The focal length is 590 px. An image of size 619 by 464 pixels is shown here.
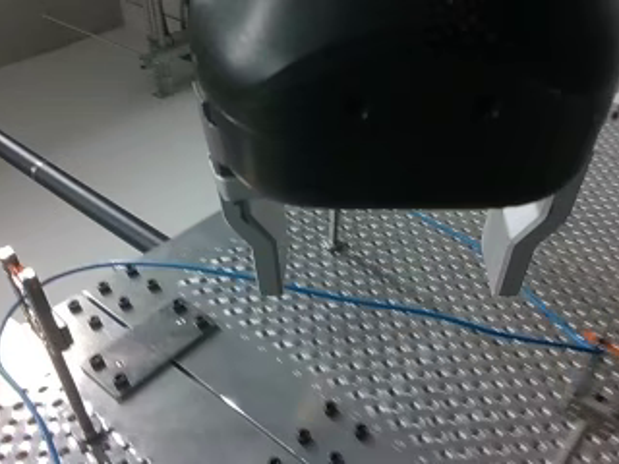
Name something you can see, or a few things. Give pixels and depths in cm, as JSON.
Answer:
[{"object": "post", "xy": [47, 327], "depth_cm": 33.7}]

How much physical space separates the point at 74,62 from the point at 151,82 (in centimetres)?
40.3

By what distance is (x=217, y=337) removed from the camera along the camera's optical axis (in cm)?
50.5

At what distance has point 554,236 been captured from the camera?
2.011 feet

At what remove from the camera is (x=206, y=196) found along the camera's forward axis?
1.861m

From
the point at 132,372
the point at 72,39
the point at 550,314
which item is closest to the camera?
the point at 132,372

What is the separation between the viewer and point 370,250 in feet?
1.949

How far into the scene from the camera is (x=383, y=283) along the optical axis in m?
0.558

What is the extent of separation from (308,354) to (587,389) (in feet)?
0.766

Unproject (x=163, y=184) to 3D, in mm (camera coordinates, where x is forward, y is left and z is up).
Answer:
(1902, 462, 150)

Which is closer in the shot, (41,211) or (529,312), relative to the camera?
(529,312)

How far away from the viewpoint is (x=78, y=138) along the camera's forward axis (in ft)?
6.956

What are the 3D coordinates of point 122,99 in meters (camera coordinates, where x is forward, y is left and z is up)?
(2.344, 0.721, 0.513)

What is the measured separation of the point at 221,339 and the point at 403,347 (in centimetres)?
15.5

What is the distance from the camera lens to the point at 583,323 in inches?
20.32

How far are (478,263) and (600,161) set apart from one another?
276mm

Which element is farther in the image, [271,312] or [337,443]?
[271,312]

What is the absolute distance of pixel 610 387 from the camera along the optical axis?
463 millimetres
